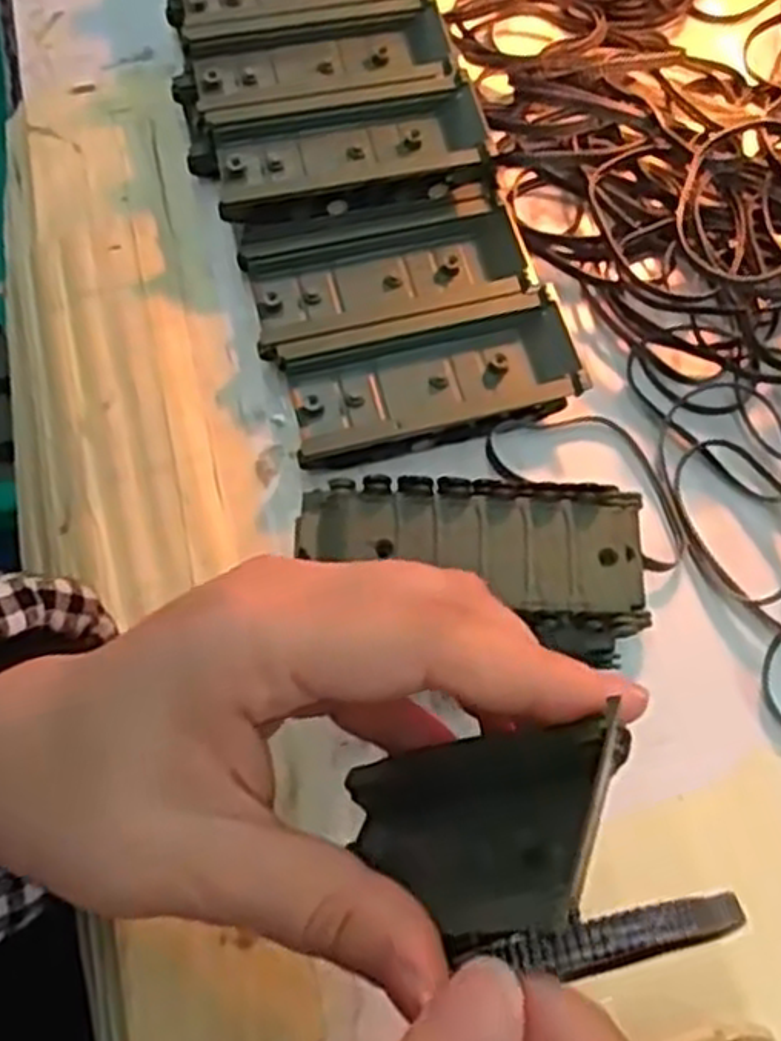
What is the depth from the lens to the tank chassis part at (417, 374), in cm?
34.0
